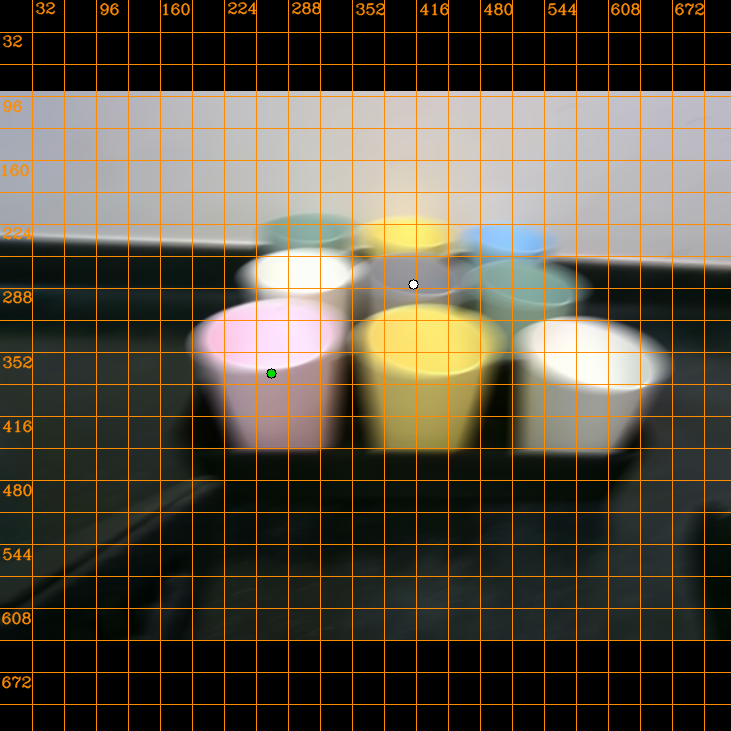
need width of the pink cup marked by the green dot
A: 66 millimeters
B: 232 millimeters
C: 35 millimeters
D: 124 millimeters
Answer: A
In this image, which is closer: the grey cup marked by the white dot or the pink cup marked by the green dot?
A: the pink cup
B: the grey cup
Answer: A
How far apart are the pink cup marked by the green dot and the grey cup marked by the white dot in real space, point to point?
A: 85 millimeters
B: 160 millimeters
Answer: B
